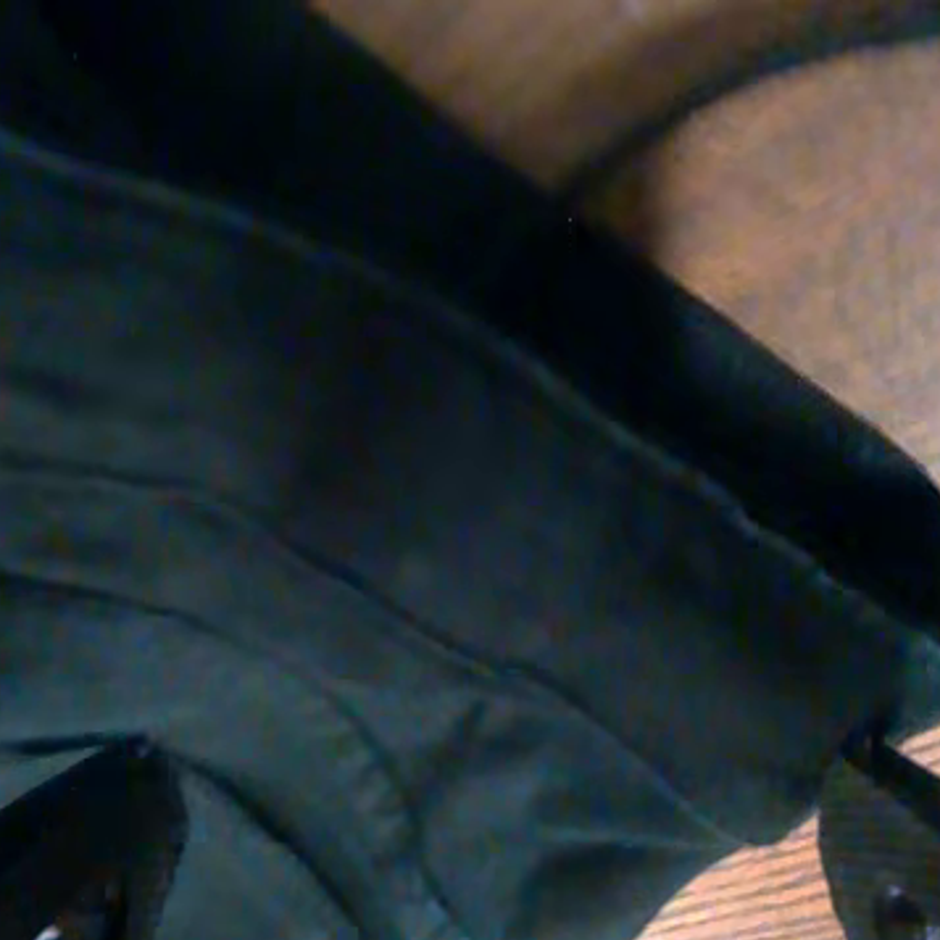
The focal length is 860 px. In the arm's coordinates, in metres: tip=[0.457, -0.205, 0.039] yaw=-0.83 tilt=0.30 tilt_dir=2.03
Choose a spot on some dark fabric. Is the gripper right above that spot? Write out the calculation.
Dark fabric: at (227, 451)
Going straight down, the gripper lands at: (566, 628)
Error right in the image ≈ -0.055 m
Error up in the image ≈ 0.022 m
Image right, in the arm's axes = (cos(yaw), sin(yaw)) = (cos(-0.83), sin(-0.83)) = (0.675, -0.738)
Image up, in the arm's axes = (-sin(yaw), cos(yaw)) = (0.738, 0.675)
Move = error right · image right + error up · image up = -0.055 · (0.675, -0.738) + 0.022 · (0.738, 0.675) = (-0.021, 0.055) m
New position = tip + move = (0.457, -0.205) + (-0.021, 0.055) = (0.436, -0.150) m
Distance to move = √((-0.021)² + 0.055²) = 0.059 m
Lined up (within 0.02 m)? 0.059 ≥ 0.02, so no
